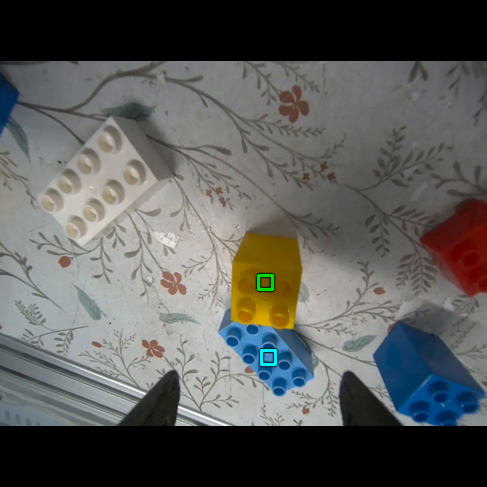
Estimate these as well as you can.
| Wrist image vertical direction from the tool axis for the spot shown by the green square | up |
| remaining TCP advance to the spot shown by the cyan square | 1.5 inches |
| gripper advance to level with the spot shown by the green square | 0.9 inches |
